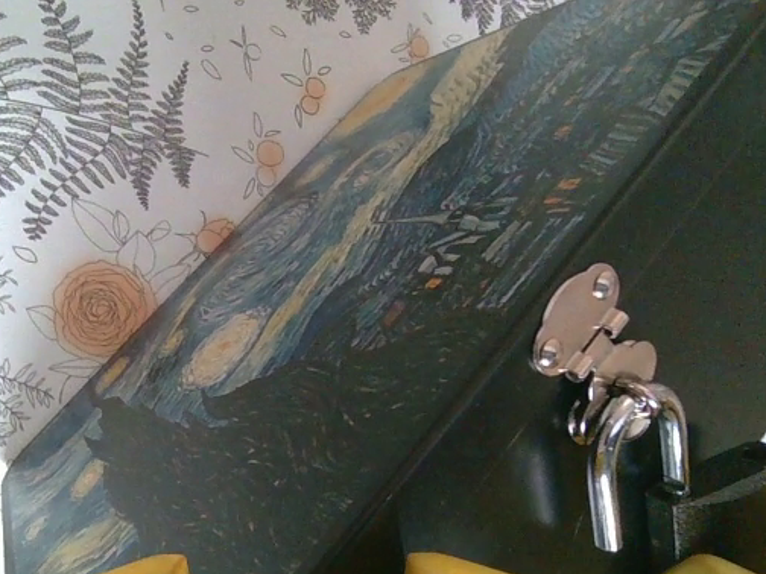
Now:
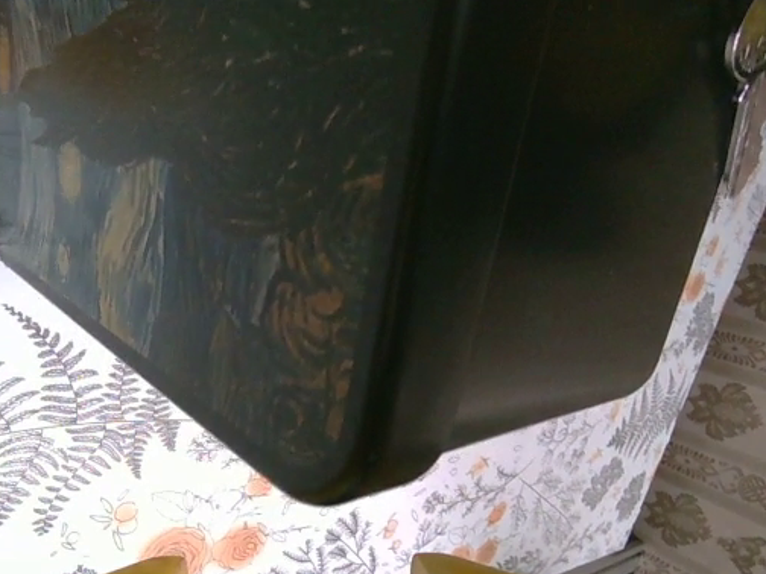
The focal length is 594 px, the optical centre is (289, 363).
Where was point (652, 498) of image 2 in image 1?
out of view
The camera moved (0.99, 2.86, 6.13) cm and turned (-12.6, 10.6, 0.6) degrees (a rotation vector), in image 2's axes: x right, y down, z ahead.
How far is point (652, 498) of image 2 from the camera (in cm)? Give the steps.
In image 1: out of view, so can't triangulate
Depth by eye: about 72.2 cm
